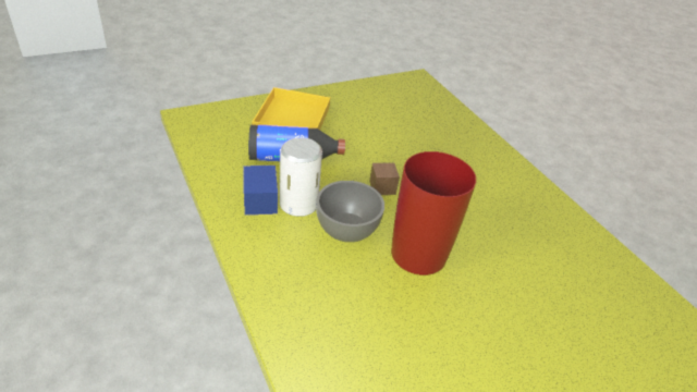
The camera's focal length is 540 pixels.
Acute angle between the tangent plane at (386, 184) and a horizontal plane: 90°
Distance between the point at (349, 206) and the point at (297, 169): 13 centimetres
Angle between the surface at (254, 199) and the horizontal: 90°
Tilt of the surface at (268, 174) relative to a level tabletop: 0°
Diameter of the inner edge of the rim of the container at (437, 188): 10 centimetres
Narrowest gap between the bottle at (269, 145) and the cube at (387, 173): 6 centimetres
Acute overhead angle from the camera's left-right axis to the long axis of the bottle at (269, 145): 3°
